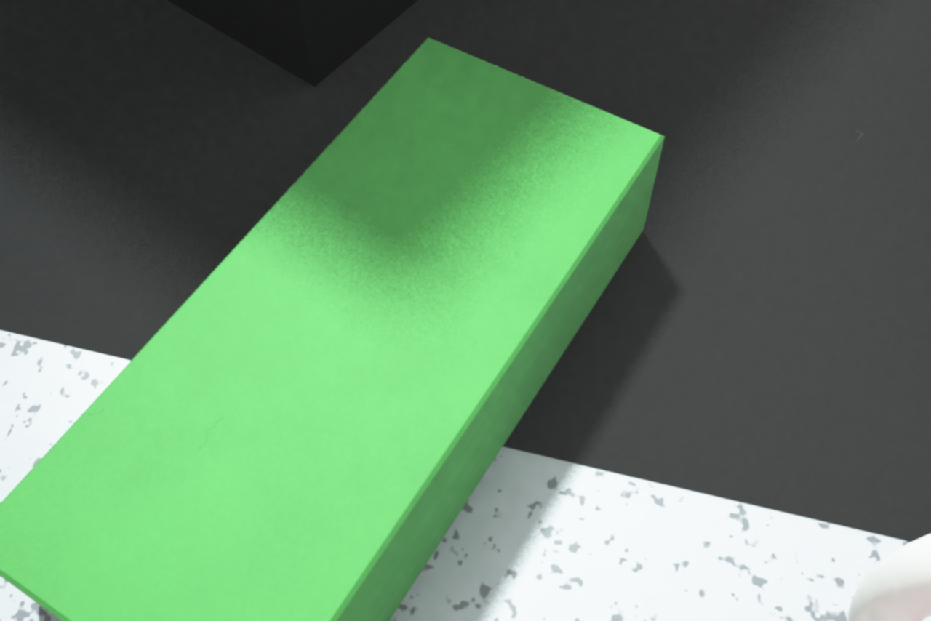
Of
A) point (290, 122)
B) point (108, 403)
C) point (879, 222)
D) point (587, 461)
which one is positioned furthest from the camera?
point (290, 122)

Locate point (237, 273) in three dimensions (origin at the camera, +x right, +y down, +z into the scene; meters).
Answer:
(-0.049, -0.008, 0.207)

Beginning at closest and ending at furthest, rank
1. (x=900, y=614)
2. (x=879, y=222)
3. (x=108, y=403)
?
(x=900, y=614)
(x=108, y=403)
(x=879, y=222)

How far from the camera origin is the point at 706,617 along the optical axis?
0.666 ft

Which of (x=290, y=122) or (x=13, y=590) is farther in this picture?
(x=290, y=122)

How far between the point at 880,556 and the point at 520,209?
109mm

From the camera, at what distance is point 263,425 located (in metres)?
0.19

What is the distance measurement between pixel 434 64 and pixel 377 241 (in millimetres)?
56

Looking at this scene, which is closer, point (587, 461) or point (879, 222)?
point (587, 461)

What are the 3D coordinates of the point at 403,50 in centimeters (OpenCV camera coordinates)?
(-1.9, -8.0, 29.6)

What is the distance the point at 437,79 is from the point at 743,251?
9.1 cm

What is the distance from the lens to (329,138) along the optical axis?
27.7cm

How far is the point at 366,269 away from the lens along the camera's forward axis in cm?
20.7

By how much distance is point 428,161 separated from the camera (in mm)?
223

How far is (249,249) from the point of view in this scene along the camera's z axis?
0.21 m

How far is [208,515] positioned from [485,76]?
0.12 meters

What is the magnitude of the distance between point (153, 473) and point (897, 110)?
22.6 cm

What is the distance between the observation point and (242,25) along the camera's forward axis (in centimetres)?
29.1

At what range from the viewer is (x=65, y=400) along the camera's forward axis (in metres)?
0.23

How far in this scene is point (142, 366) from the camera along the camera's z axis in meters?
0.20

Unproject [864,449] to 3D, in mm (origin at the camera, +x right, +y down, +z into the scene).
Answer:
(92, 32, 223)

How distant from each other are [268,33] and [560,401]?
141 mm

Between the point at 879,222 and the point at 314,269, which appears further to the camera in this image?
the point at 879,222
